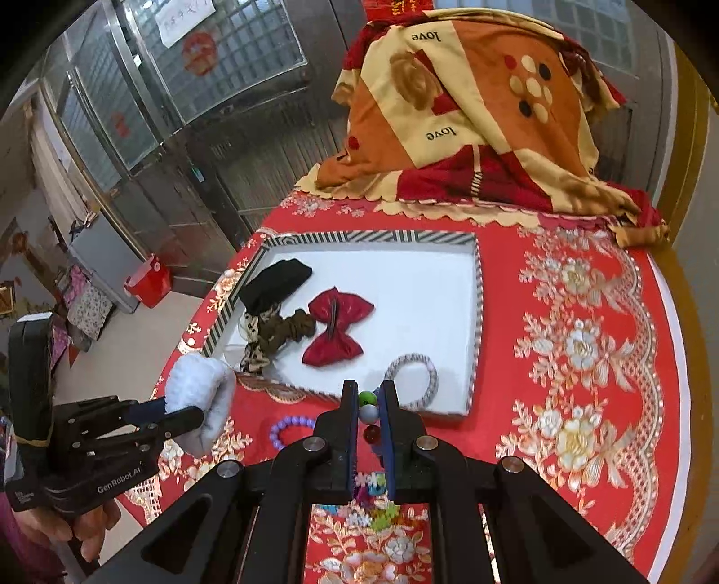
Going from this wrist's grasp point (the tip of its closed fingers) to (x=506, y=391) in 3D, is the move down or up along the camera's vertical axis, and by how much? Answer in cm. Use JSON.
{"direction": "down", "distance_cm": 3.6}

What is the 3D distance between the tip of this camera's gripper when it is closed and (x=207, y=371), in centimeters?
12.9

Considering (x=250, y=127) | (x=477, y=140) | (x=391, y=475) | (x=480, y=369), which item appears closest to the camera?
(x=391, y=475)

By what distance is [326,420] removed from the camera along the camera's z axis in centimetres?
8.7

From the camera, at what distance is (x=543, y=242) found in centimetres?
33.5

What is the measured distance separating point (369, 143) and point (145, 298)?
2.426m

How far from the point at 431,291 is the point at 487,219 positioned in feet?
0.574

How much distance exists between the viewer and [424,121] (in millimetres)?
426

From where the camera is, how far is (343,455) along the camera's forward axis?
71 millimetres

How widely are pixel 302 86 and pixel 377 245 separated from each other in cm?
59.5

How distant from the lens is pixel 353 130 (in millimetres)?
471

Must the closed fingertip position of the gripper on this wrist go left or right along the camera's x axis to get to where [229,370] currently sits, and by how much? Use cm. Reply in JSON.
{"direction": "left", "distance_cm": 10.7}

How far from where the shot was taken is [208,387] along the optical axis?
0.591ft

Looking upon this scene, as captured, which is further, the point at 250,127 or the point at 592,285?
the point at 250,127

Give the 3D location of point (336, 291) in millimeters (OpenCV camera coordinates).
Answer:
(-32, -34, 346)

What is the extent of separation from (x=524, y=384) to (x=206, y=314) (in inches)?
18.02

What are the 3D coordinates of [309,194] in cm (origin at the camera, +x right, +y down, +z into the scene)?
(-11.6, -27.2, 55.6)

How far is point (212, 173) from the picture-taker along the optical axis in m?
0.956

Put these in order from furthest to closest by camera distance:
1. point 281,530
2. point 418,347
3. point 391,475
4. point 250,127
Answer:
point 250,127, point 418,347, point 391,475, point 281,530

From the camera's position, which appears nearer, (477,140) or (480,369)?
(480,369)

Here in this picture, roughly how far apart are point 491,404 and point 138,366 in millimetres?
2337

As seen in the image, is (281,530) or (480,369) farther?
(480,369)

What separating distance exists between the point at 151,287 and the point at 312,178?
2.175m

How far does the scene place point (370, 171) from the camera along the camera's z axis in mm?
486

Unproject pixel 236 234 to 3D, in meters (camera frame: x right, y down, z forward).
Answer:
(-0.627, -0.418, 1.235)

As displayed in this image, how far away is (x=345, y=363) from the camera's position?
0.302m

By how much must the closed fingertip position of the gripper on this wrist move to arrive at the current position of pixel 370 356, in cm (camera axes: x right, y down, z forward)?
(0.7, 0.5, 17.0)
